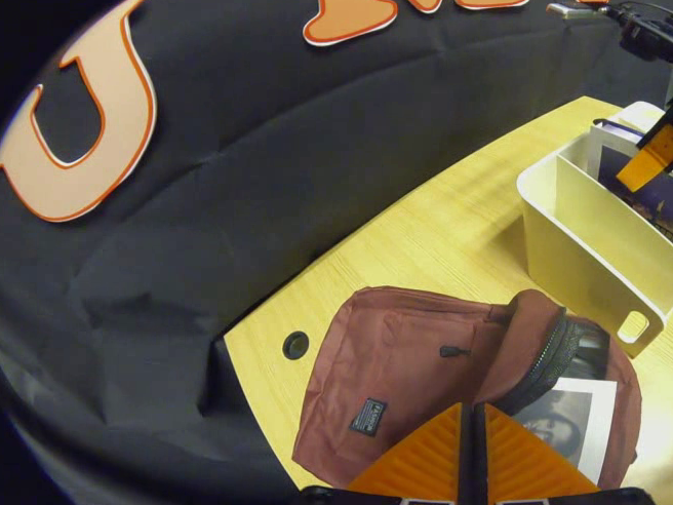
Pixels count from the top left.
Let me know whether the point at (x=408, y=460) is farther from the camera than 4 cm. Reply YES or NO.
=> YES.
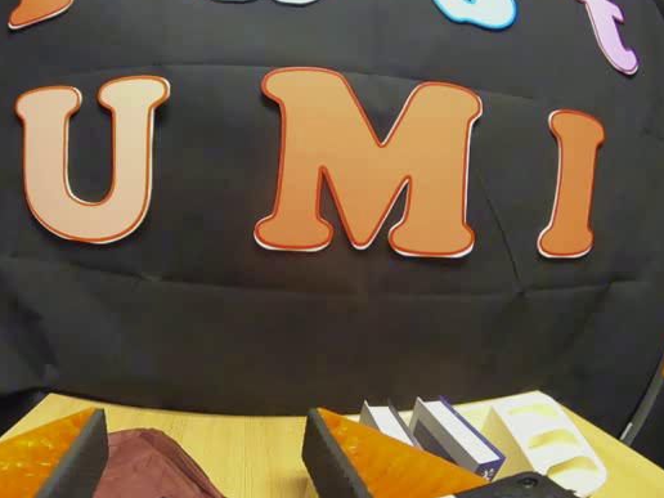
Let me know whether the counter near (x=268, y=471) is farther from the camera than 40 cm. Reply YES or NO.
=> YES.
